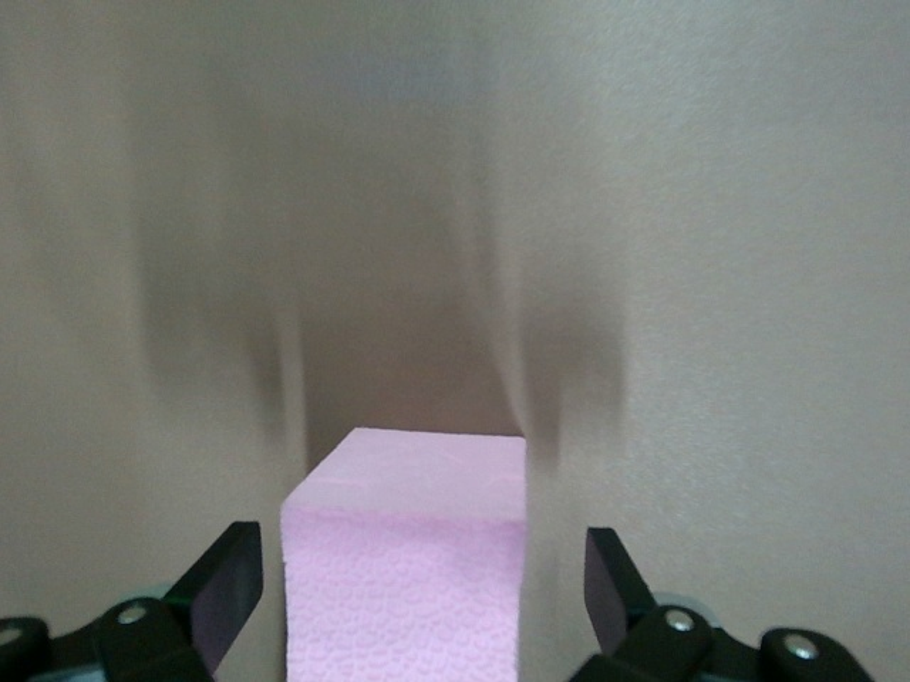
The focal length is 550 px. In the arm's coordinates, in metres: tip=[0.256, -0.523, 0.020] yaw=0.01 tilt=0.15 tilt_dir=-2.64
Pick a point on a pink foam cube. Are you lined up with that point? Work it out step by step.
Pink foam cube: at (404, 554)
Going straight down, the gripper lands at: (424, 555)
Offset right in the image ≈ 0.003 m
Offset up in the image ≈ 0.022 m
Image right, in the arm's axes = (cos(yaw), sin(yaw)) = (cos(0.01), sin(0.01)) = (1.000, 0.010)
Image up, in the arm's axes = (-sin(yaw), cos(yaw)) = (-0.010, 1.000)
Move = offset right · image right + offset up · image up = 0.003 · (1.000, 0.010) + 0.022 · (-0.010, 1.000) = (0.003, 0.022) m
New position = tip + move = (0.256, -0.523) + (0.003, 0.022) = (0.259, -0.501) m
Length of the move = √(0.003² + 0.022²) = 0.022 m
Lined up (within 0.02 m)? 0.022 ≥ 0.02, so no
